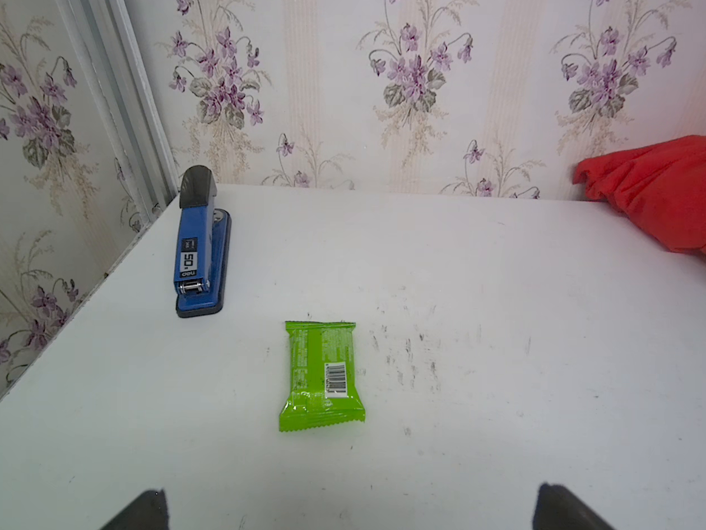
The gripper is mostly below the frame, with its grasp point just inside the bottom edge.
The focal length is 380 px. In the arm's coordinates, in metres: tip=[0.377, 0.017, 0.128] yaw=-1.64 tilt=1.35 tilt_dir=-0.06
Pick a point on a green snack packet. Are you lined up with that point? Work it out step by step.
Green snack packet: pixel (322, 401)
Where the gripper would land if lowered straight down: below the picture
Error right in the picture ≈ -0.022 m
Error up in the picture ≈ 0.105 m
Picture right, in the arm's axes = (cos(yaw), sin(yaw)) = (cos(-1.64), sin(-1.64)) = (-0.069, -0.998)
Picture up, in the arm's axes = (-sin(yaw), cos(yaw)) = (0.998, -0.069)
Move = error right × picture right + error up × picture up = -0.022 × (-0.069, -0.998) + 0.105 × (0.998, -0.069) = (0.106, 0.015) m
Goal = tip + move = (0.377, 0.017) + (0.106, 0.015) = (0.483, 0.032) m
Distance to move = √(0.106² + 0.015²) = 0.107 m
Lined up (within 0.02 m)? 0.107 ≥ 0.02, so no
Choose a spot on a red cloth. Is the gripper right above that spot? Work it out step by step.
Red cloth: pixel (695, 189)
Where the gripper would land if lowered straight down: below the picture
Error right in the picture ≈ 0.322 m
Error up in the picture ≈ 0.288 m
Picture right, in the arm's axes = (cos(yaw), sin(yaw)) = (cos(-1.64), sin(-1.64)) = (-0.069, -0.998)
Picture up, in the arm's axes = (-sin(yaw), cos(yaw)) = (0.998, -0.069)
Move = error right × picture right + error up × picture up = 0.322 × (-0.069, -0.998) + 0.288 × (0.998, -0.069) = (0.265, -0.341) m
Goal = tip + move = (0.377, 0.017) + (0.265, -0.341) = (0.642, -0.324) m
Distance to move = √(0.265² + (-0.341)²) = 0.432 m
Lined up (within 0.02 m)? 0.432 ≥ 0.02, so no
